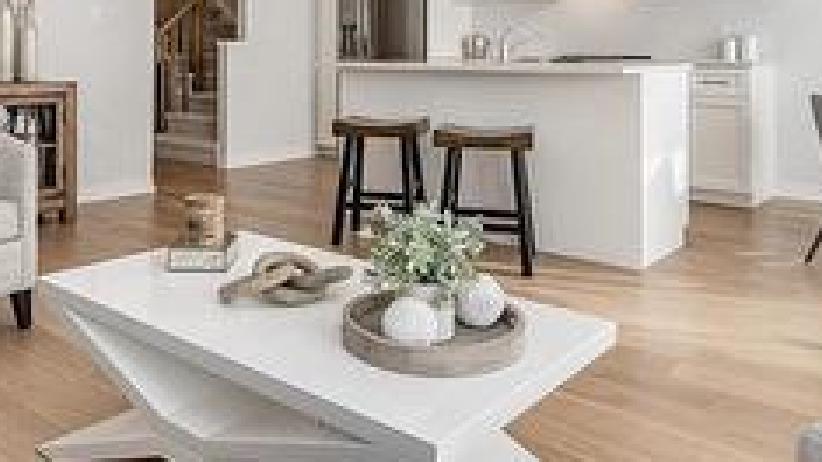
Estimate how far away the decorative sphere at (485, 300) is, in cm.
150.3
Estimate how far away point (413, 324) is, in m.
1.424
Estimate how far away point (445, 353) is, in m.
1.404
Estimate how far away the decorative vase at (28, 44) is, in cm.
441.4
